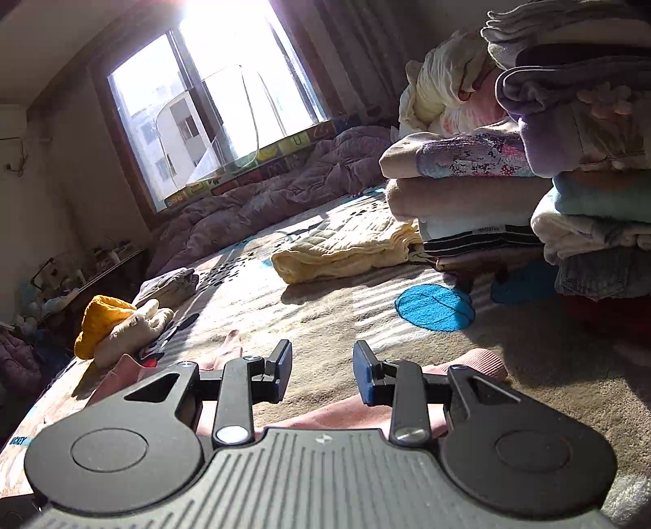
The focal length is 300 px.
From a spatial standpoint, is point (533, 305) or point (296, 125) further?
point (296, 125)

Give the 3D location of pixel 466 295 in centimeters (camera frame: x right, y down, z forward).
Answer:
(16.4, 2.3, 31.3)

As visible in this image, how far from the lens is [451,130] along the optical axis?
0.643 meters

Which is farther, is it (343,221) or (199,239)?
(199,239)

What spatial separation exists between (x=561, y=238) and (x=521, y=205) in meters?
0.121

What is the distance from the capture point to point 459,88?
49.2 centimetres

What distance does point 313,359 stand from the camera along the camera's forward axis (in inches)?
13.02

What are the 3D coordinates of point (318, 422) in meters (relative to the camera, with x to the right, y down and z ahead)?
(-0.002, 0.117, 0.222)

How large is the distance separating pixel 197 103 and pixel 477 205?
2027 mm

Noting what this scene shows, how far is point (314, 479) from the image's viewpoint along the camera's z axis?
46 millimetres

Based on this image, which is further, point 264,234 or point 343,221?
point 264,234

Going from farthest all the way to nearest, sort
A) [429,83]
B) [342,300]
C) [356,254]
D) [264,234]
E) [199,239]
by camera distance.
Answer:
[199,239] > [264,234] > [429,83] > [356,254] > [342,300]

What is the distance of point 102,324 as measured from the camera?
0.622 m

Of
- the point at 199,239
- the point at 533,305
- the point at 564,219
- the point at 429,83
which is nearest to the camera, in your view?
the point at 564,219

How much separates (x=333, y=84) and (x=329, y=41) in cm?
29.3

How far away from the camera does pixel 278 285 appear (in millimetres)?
605

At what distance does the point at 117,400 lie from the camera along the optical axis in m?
0.061

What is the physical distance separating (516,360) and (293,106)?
6.254 ft

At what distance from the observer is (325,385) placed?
11.00 inches

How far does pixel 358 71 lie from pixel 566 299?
1795 millimetres

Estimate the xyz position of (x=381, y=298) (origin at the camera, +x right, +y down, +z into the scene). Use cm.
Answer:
(8.0, 3.0, 39.1)

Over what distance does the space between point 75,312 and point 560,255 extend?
6.231 feet

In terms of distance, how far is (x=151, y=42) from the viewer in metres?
1.468
